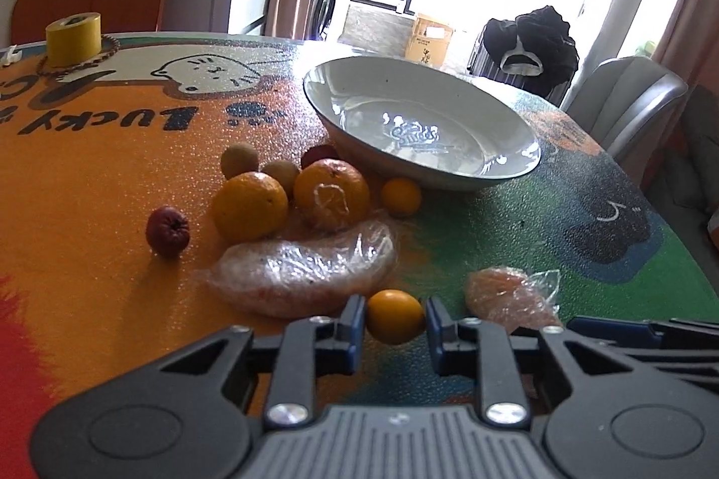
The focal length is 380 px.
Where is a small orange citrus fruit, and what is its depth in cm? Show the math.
Location: (395, 315)
Edge pixels: (395, 289), (395, 345)
Span in the image = 345 - 289 = 56 px
Physical span: about 2.2 cm
Distance = focal length * physical span / span in the image = 380 * 2.2 / 56 = 14.9 cm
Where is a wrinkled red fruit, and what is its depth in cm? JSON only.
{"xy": [168, 231], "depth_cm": 15.8}
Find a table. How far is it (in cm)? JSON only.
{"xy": [577, 202], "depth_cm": 32.8}
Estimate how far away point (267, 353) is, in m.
0.089
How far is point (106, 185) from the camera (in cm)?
18.7
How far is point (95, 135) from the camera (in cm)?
21.6
